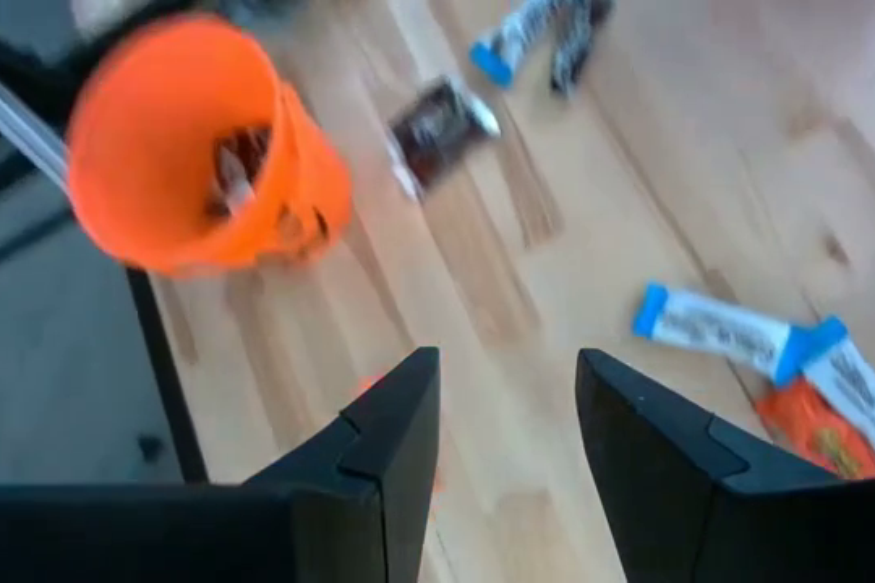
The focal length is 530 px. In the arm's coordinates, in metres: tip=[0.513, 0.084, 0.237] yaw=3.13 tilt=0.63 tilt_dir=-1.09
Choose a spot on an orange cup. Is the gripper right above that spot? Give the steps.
Orange cup: pixel (188, 86)
Spot straight below the gripper: (612, 386)
Error right in the picture ≈ -0.252 m
Error up in the picture ≈ 0.191 m
Picture right, in the arm's axes = (cos(yaw), sin(yaw)) = (cos(3.13), sin(3.13)) = (-1.000, 0.012)
Picture up, in the arm's axes = (-sin(yaw), cos(yaw)) = (-0.012, -1.000)
Move = error right × picture right + error up × picture up = -0.252 × (-1.000, 0.012) + 0.191 × (-0.012, -1.000) = (0.250, -0.194) m
Target = tip + move = (0.513, 0.084) + (0.250, -0.194) = (0.763, -0.110) m
Distance to move = √(0.250² + (-0.194)²) = 0.316 m
Lined up (within 0.02 m)? 0.316 ≥ 0.02, so no
